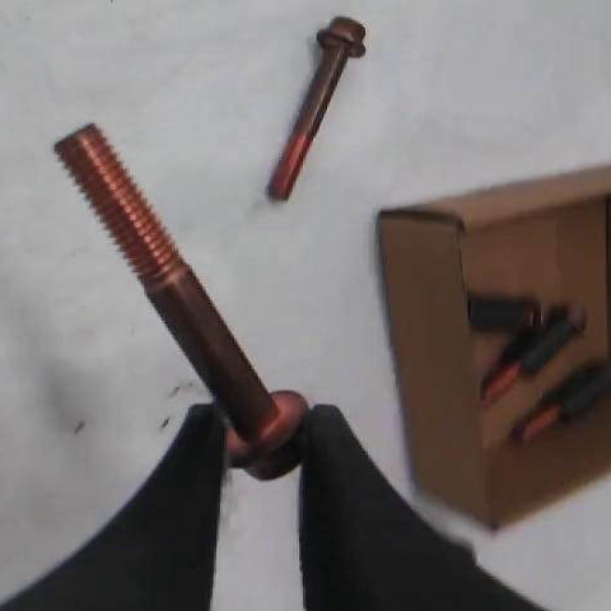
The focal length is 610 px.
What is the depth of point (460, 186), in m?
0.298
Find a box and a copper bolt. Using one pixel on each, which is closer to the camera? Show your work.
Box: at (425, 344), depth ≈ 26.5 cm
Copper bolt: at (181, 290), depth ≈ 9.3 cm
Compare the depths: 9.3 < 26.5
Closer to the camera: copper bolt
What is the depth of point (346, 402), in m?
0.293
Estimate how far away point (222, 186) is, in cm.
24.4
